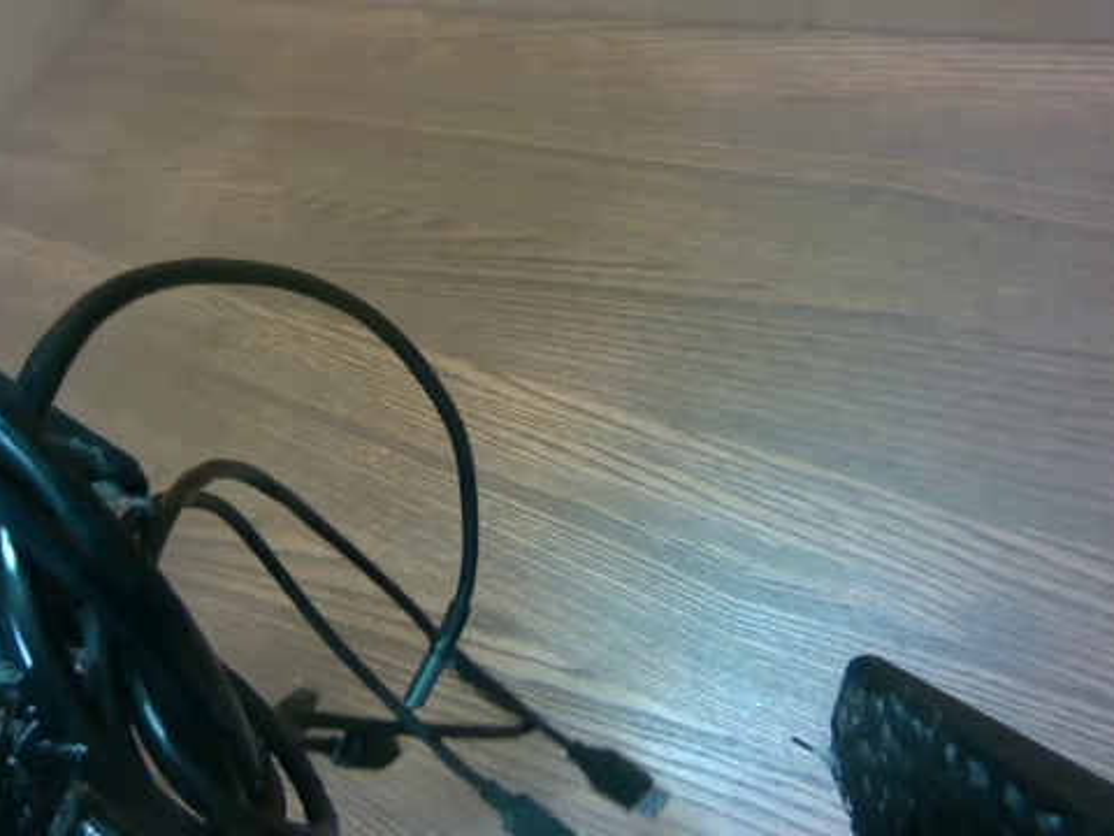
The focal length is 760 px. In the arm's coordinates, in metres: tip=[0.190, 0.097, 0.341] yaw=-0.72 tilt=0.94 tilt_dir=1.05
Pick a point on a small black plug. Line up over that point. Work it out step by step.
Small black plug: pixel (620, 779)
Spot straight below the gripper: (650, 784)
Error right in the picture ~ -0.015 m
Error up in the picture ~ 0.002 m
Picture right, in the arm's axes = (cos(yaw), sin(yaw)) = (cos(-0.72), sin(-0.72)) = (0.752, -0.659)
Picture up, in the arm's axes = (-sin(yaw), cos(yaw)) = (0.659, 0.752)
Move = error right * picture right + error up * picture up = -0.015 * (0.752, -0.659) + 0.002 * (0.659, 0.752) = (-0.010, 0.011) m
New position = tip + move = (0.190, 0.097) + (-0.010, 0.011) = (0.180, 0.108) m
Distance to move = sqrt((-0.010)**2 + 0.011**2) = 0.015 m
Lined up before the move (within 0.02 m)? 0.015 < 0.02, so yes
